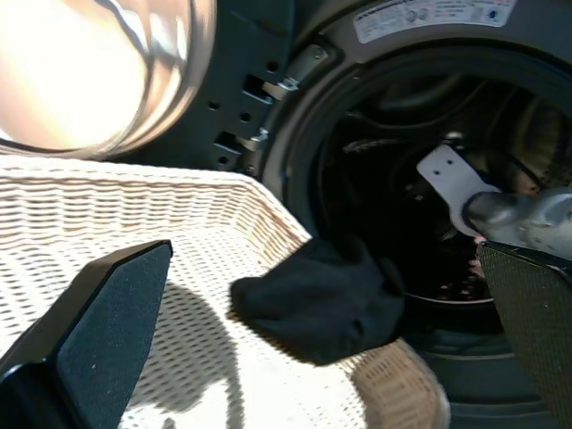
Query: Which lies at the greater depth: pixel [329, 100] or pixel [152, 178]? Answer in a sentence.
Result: That's pixel [329, 100].
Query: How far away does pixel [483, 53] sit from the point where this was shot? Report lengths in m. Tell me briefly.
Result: About 0.301 m.
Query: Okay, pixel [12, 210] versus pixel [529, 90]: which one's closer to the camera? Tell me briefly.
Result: Pixel [12, 210], by the look of it.
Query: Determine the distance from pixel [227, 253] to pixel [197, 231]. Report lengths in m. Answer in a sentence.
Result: The distance is about 0.041 m.
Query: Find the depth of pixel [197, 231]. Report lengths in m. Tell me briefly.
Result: 0.399 m, roughly.
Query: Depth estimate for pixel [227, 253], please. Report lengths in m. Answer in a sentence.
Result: Its depth is about 0.403 m.
